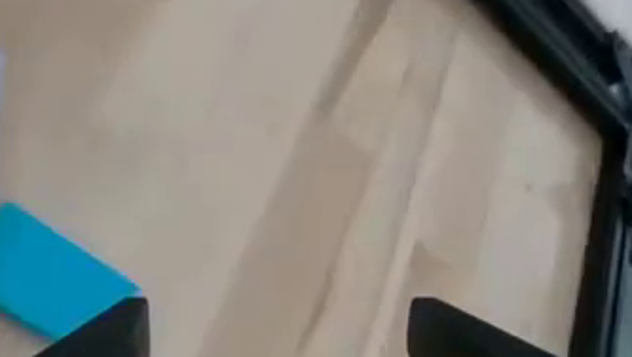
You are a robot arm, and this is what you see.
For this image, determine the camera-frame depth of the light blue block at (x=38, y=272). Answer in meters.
0.212 m
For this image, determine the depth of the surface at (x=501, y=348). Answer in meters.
0.086 m
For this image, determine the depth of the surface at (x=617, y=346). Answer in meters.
0.432 m
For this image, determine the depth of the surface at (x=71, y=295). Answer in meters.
0.216 m
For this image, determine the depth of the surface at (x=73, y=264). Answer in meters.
0.220 m
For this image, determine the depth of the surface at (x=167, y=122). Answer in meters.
0.279 m
